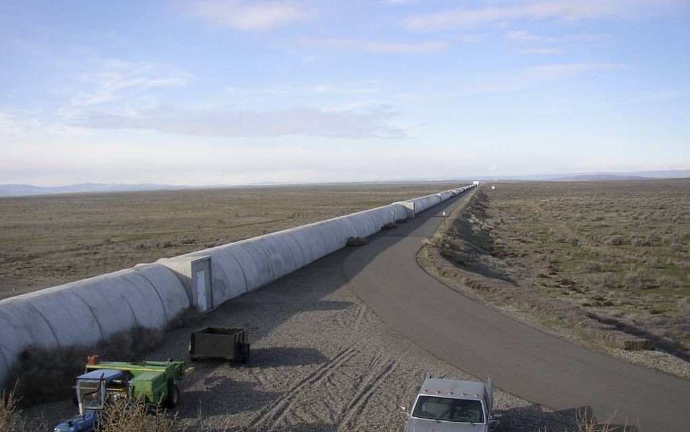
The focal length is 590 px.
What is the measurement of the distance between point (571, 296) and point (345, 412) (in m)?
17.0

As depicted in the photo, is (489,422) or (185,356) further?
(185,356)

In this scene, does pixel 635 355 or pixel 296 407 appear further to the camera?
pixel 635 355

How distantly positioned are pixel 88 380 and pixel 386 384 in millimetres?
6110

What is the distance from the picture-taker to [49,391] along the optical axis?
1209 cm

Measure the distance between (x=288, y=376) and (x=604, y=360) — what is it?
7.82 metres

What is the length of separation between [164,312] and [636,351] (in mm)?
13228

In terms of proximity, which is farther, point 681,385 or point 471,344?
point 471,344

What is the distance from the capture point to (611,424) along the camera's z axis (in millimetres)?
10953

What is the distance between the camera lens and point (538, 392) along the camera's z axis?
1251cm

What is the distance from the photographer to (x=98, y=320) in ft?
49.3

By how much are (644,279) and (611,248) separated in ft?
38.3

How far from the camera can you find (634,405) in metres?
11.7

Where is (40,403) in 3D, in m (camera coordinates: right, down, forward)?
(-6.22, 3.82, 11.98)

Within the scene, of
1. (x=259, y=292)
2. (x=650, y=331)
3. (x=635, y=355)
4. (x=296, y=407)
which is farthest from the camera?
(x=259, y=292)

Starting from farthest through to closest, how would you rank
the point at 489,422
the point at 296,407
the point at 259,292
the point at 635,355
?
the point at 259,292
the point at 635,355
the point at 296,407
the point at 489,422

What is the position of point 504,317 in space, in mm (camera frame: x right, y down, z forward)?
(5125, 3254, 18859)

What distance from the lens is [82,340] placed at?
14.2m

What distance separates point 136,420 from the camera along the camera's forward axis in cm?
875

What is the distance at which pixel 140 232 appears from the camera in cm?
5191

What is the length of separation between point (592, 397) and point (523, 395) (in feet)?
4.53

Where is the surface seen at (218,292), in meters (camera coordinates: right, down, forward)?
(-4.56, 2.76, 21.08)

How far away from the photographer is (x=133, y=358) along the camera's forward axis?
14.6 meters
